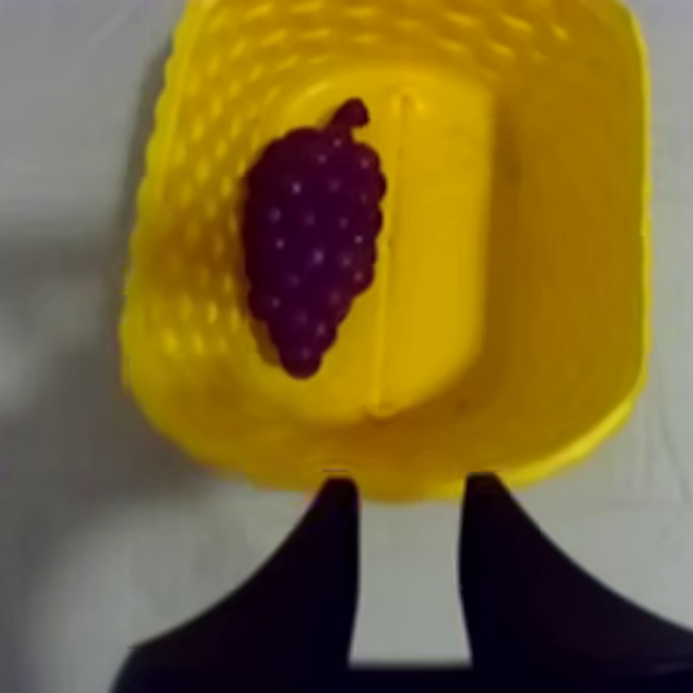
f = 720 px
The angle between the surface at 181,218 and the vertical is 9 deg.
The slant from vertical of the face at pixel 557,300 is 15 deg.
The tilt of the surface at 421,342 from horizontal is 1 deg.
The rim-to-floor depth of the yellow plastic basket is 10.9 cm.
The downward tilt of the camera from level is 84 deg.
